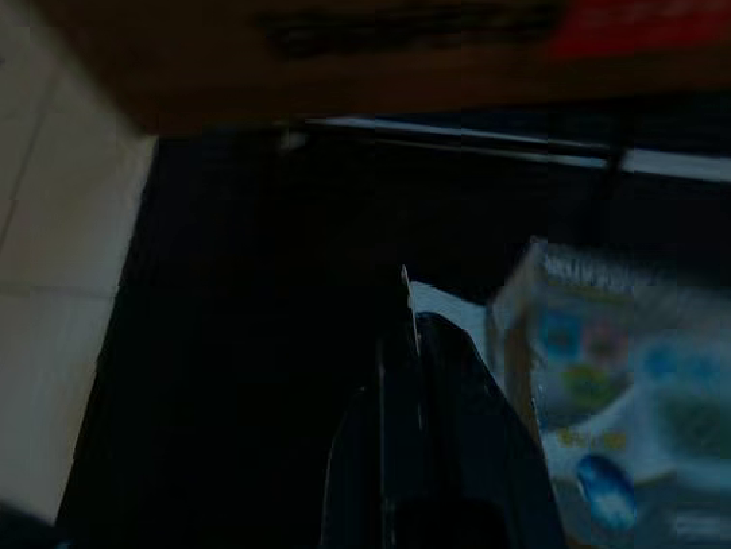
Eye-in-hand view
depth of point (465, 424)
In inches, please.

It's about 2.8 inches away.

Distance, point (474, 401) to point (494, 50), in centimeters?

My estimate is 21.8 centimeters.

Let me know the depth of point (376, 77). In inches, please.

Around 10.1 inches.

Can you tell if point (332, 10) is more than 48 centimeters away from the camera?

No.

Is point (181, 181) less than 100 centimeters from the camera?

Yes.

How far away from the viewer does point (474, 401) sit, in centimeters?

It's roughly 7.3 centimeters from the lens.

